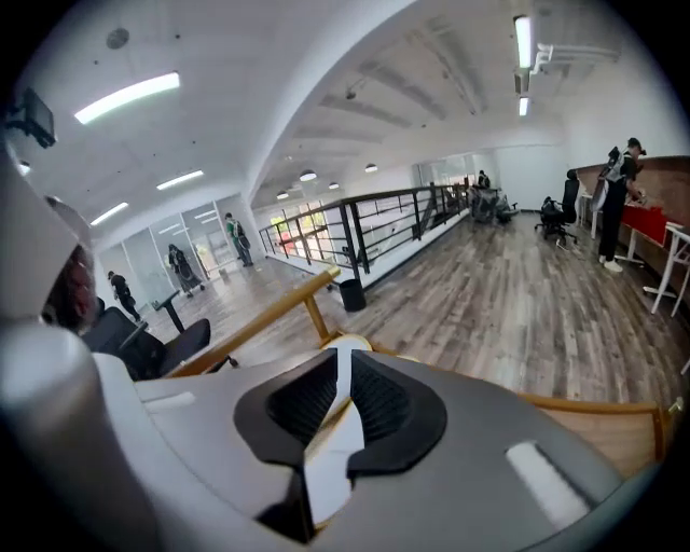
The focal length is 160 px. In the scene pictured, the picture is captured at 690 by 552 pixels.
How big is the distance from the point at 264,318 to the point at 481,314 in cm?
144.8

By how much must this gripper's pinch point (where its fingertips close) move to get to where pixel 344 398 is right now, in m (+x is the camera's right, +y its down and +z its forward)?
(0.006, 0.146, 0.105)

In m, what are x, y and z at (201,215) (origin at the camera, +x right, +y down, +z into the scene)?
(-4.376, -1.642, 3.864)

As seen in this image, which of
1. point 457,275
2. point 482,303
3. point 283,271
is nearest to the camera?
point 482,303

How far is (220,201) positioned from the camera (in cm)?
408.1

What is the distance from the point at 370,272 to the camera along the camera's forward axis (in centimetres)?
206.5

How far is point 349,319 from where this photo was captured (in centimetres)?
143.2

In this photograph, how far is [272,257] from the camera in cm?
477.0

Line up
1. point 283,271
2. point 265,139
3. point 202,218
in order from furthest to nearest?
point 202,218 > point 283,271 > point 265,139

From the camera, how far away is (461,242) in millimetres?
2465

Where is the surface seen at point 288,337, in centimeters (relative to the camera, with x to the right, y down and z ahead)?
(-51.3, 62.8, 137.0)

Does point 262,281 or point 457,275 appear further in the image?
point 262,281

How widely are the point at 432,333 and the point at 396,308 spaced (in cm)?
41.9

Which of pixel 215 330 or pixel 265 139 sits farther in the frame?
pixel 265 139

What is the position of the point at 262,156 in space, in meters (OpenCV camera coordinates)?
(-1.576, -2.150, 2.560)

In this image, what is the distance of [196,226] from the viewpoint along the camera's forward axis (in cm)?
386.9

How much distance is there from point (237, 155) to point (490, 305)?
253.49 inches

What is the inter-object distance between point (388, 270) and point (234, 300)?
8.517ft

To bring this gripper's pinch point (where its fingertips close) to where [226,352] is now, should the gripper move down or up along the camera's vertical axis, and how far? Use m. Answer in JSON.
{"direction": "down", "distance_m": 0.069}

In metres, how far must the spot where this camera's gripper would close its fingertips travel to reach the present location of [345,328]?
1.316

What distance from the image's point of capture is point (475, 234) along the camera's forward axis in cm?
263.1

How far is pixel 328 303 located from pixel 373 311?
21.69 inches

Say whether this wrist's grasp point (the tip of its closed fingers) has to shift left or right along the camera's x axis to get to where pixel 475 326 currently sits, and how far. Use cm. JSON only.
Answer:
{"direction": "right", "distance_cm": 94.9}

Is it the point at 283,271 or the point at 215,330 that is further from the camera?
the point at 283,271

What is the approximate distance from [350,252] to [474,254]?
1.755 meters

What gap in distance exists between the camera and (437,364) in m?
0.806

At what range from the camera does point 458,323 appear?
1.027 metres
